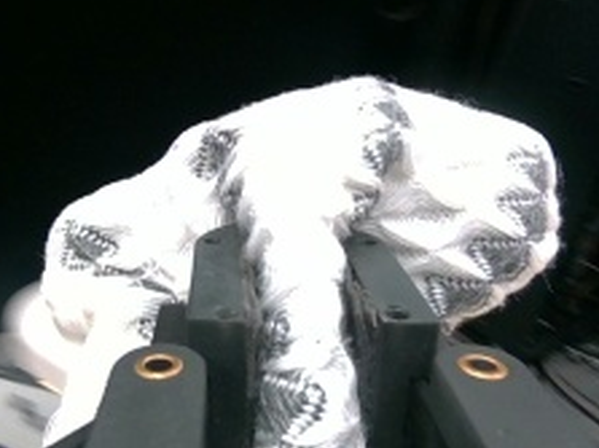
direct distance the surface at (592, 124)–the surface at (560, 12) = 0.34 m
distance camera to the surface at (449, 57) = 1.72 m
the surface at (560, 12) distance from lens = 1.77 m
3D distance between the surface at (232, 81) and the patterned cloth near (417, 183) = 1.36 m
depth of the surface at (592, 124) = 1.79 m
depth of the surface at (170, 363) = 0.07 m
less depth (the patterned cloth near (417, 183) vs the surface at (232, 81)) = The patterned cloth near (417, 183)
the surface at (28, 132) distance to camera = 1.14 m
